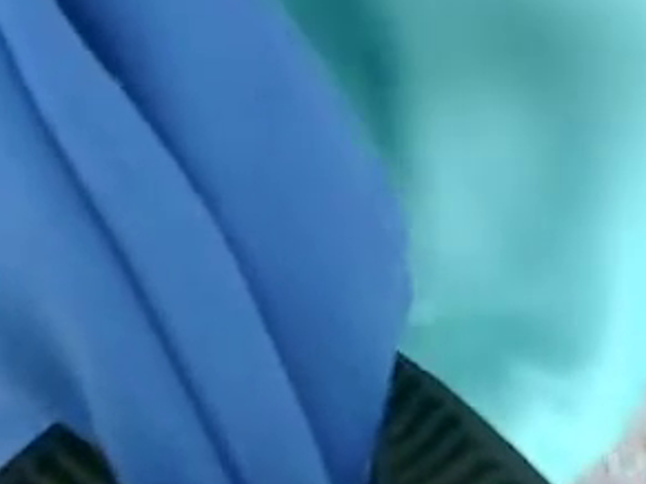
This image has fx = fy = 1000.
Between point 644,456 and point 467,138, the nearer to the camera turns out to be point 467,138.
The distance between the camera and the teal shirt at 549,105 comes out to 16.2 cm.
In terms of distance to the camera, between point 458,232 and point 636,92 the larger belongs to point 458,232.
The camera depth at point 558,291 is 16.9 cm.
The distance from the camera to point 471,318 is 18.0 cm.
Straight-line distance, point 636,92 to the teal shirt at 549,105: 1.4 cm.
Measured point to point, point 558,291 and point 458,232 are 2.1 cm apart.
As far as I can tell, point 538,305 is 17.2 cm from the camera.
